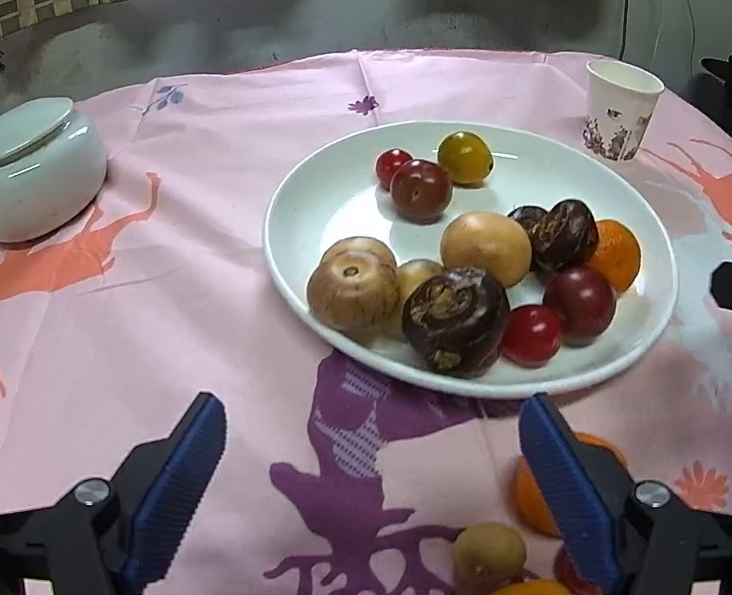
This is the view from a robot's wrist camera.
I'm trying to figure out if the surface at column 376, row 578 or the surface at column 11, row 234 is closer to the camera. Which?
The surface at column 376, row 578.

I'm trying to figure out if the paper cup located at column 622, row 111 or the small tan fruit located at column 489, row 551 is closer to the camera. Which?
The small tan fruit.

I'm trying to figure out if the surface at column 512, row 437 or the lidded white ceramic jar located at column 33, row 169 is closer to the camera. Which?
The surface at column 512, row 437.

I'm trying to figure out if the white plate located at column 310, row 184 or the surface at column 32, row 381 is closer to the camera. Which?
The surface at column 32, row 381.

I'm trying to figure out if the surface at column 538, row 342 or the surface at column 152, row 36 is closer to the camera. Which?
The surface at column 538, row 342.

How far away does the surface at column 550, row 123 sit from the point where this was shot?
416 millimetres.

